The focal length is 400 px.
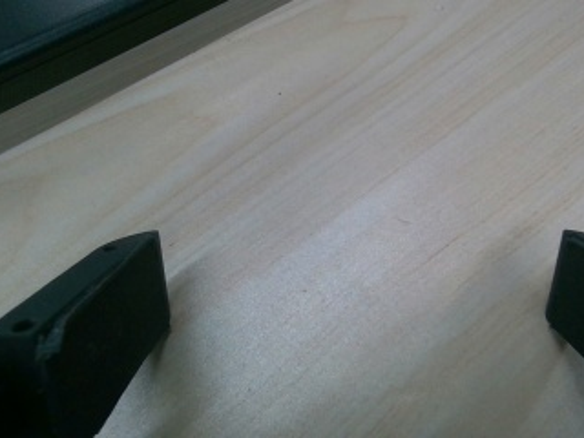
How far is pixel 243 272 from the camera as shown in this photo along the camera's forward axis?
126mm

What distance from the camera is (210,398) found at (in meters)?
0.110

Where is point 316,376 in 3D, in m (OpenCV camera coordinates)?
(0.007, 0.044, 0.111)

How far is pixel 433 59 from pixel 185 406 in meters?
0.158

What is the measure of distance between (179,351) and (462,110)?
13.1cm

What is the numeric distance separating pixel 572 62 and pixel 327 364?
0.160 metres

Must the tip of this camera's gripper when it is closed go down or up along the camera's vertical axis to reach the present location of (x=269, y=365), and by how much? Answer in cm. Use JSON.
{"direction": "down", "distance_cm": 3.4}

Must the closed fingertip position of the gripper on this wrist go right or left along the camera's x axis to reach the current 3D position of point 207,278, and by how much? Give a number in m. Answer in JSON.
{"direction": "left", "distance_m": 0.043}

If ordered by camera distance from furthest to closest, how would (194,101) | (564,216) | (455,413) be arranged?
(194,101), (564,216), (455,413)

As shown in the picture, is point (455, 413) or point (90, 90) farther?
point (90, 90)

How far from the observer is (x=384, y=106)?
0.154 m

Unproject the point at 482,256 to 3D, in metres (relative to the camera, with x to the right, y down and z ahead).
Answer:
(0.061, 0.012, 0.123)

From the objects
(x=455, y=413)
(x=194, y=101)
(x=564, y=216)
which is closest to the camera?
(x=455, y=413)

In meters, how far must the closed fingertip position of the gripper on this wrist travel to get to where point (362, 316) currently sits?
0.023

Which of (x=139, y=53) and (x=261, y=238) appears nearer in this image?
(x=261, y=238)

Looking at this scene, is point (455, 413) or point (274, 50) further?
point (274, 50)

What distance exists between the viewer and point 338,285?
122 mm

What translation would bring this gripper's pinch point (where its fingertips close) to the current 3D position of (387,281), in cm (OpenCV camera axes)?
(1.3, 1.2, 0.9)

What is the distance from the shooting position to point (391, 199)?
0.441 feet

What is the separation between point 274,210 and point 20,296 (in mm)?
82

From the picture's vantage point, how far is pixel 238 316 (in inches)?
4.70

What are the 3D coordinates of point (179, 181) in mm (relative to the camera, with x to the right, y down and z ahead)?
(-39, -13, 143)

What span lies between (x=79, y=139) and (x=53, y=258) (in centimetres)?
4.8

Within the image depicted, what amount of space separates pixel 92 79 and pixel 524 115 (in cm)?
17.5

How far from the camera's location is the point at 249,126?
0.152m

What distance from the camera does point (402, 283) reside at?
0.121 metres

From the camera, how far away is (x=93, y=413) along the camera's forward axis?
69mm
